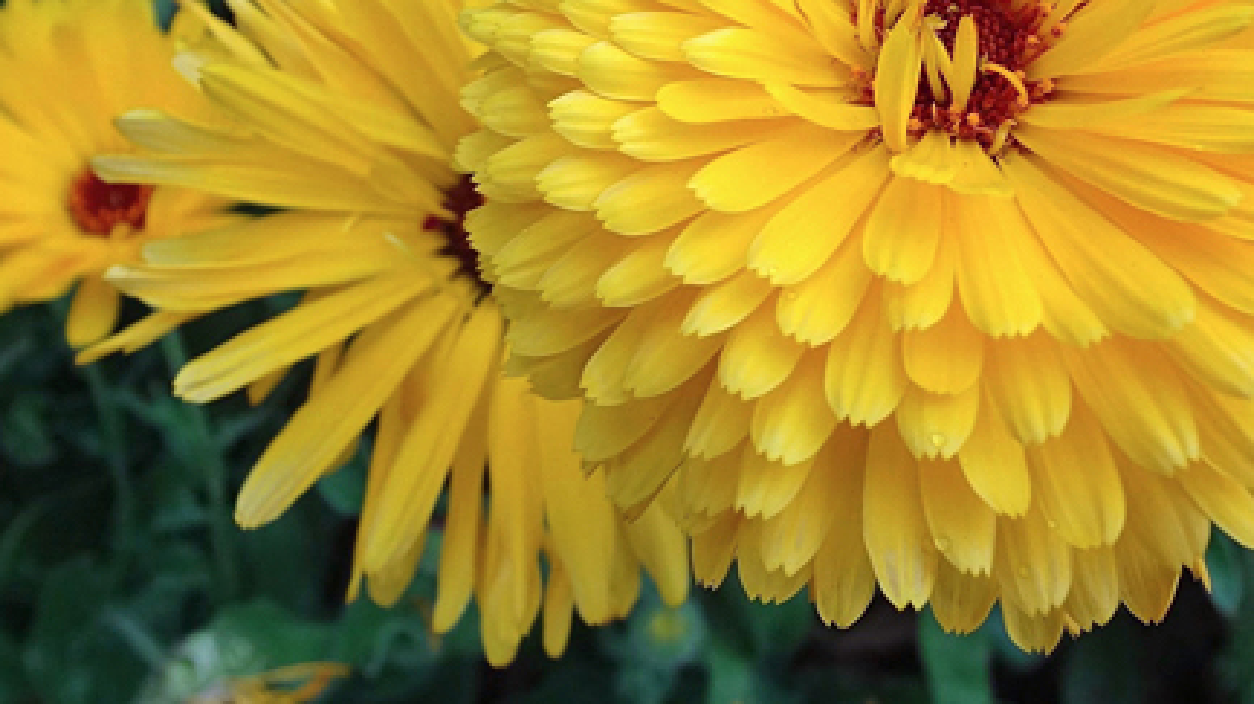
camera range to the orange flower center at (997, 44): 14.4 cm
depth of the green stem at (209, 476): 18.3 cm
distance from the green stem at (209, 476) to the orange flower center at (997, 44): 8.2 cm
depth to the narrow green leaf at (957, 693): 18.9 cm
